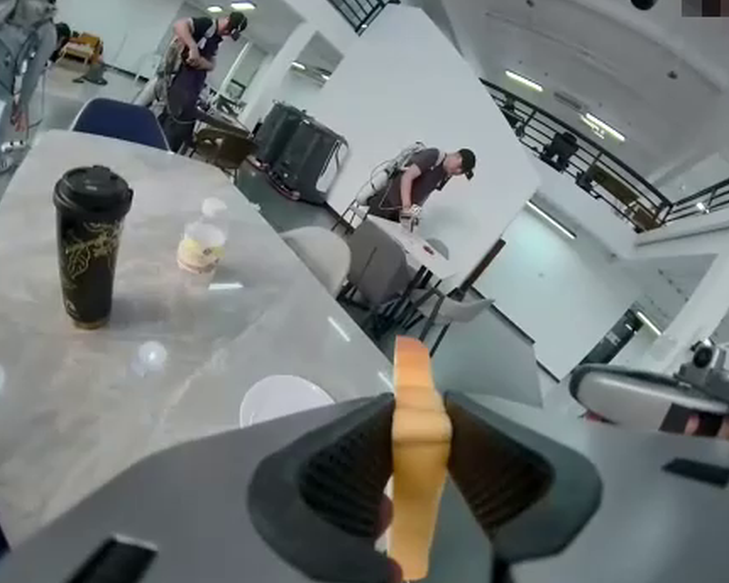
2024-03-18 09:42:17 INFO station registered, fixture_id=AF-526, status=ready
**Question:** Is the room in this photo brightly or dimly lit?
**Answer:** Brightly lit

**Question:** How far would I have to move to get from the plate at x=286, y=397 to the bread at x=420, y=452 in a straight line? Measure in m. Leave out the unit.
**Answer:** 0.31

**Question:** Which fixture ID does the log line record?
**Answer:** The log line records fixture ID AF-526.

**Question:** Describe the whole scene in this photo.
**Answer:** A gripper holds a tan, elongated item near a pale marbled table with a dark tumbler, a small cup and a white dish on it. Behind it, two people in dark caps and backpack-like gear stand in a large white room with chairs, tables and an upper-level railing. The view is tilted to one side.

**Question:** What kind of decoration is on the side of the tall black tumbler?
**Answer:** It has a gold-coloured line design that looks like writing and drawing.

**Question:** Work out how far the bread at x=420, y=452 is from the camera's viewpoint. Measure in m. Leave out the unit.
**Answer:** 0.09

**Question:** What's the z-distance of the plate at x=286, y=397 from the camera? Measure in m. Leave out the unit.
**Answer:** 0.36

